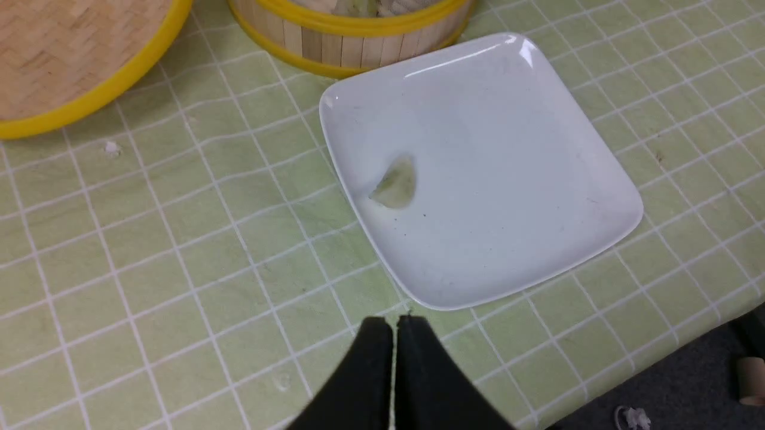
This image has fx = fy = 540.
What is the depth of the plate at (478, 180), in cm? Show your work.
Actual size: about 23.8 cm
Opposite edges: (423, 54), (537, 283)
Apparent size = sqrt((537 - 423)^2 + (283 - 54)^2) = 256 px
Depth = focal length * actual size / apparent size = 540 * 23.8 / 256 = 50.2 cm
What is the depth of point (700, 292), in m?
0.467
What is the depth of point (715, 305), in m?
0.464
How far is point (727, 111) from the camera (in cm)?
55.3
